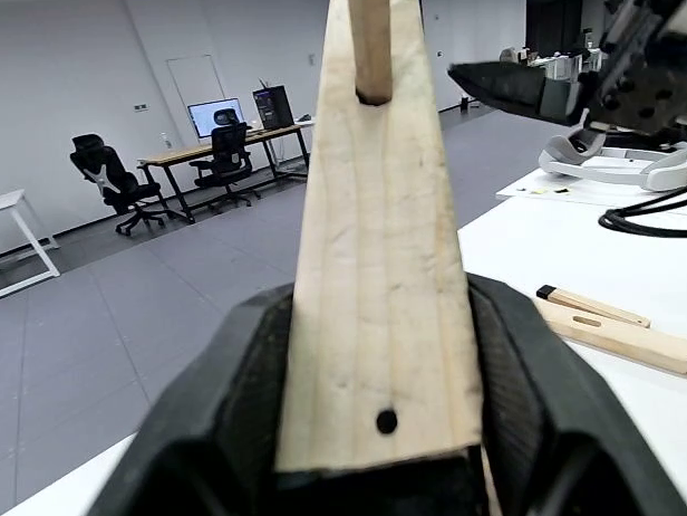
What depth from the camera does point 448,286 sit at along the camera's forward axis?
76 millimetres

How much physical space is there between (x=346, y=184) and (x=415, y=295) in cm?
3.8

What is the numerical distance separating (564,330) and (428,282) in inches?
14.43

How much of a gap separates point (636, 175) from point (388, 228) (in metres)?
0.731

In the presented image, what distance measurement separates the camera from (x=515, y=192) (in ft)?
2.431

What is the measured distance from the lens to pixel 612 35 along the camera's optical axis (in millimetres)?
185

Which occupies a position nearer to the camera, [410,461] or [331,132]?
[410,461]

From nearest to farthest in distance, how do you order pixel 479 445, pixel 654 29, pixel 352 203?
1. pixel 479 445
2. pixel 352 203
3. pixel 654 29

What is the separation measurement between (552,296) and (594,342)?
0.250ft

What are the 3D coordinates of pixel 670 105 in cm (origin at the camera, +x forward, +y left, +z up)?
(15.5, -15.5, 7.2)

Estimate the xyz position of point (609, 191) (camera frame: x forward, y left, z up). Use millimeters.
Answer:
(654, -526, 131)

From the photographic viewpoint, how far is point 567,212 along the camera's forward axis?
614 mm

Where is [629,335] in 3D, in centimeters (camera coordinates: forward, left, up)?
(32.2, -28.6, -7.7)

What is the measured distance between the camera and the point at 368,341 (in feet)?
0.242

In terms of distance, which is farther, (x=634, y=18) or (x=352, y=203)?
(x=634, y=18)

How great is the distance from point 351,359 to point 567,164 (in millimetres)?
797

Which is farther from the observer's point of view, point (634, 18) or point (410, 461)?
point (634, 18)

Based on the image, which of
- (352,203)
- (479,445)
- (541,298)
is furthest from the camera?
(541,298)

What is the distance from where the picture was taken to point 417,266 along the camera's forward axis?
81 mm

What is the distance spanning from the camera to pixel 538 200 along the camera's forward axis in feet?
2.260

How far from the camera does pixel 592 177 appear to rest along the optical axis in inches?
25.70

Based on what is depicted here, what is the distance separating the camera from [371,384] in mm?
69
